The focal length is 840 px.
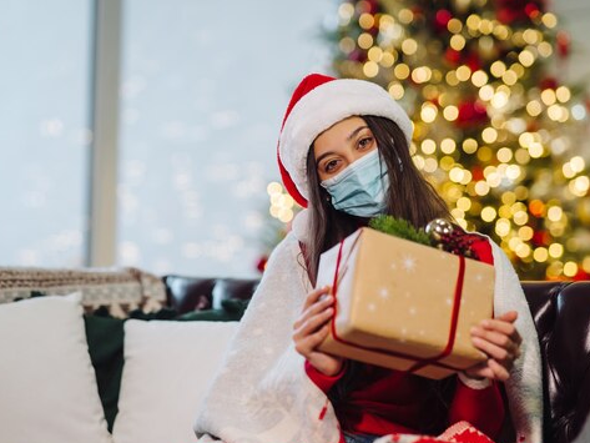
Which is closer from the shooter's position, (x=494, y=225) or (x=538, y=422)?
(x=538, y=422)

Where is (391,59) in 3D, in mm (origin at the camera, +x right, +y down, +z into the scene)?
(471, -796, 4105)

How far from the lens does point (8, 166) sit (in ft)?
10.8

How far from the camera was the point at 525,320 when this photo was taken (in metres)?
1.48

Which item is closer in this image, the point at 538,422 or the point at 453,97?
the point at 538,422

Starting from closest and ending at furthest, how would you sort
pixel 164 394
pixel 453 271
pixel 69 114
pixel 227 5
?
pixel 453 271 < pixel 164 394 < pixel 69 114 < pixel 227 5

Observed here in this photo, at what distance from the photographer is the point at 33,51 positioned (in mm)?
3434

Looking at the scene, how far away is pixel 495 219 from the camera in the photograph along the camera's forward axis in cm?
391

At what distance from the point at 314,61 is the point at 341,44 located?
0.28 metres

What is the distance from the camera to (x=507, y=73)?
4.06 metres

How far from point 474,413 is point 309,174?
1.93 ft

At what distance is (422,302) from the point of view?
4.09ft

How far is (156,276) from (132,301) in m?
0.15

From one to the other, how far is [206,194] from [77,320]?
214 cm

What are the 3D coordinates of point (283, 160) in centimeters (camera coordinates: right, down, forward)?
(-2, -13, 184)

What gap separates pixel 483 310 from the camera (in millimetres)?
1306

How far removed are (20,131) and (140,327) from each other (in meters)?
1.44

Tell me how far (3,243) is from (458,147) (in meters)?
2.09

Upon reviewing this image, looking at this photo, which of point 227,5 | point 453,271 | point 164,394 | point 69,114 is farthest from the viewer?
point 227,5

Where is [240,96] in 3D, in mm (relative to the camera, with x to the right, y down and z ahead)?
(-284, -645, 4348)

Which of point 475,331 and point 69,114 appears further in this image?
point 69,114

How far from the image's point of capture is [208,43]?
14.0 feet

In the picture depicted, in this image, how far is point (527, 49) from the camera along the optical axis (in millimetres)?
4102
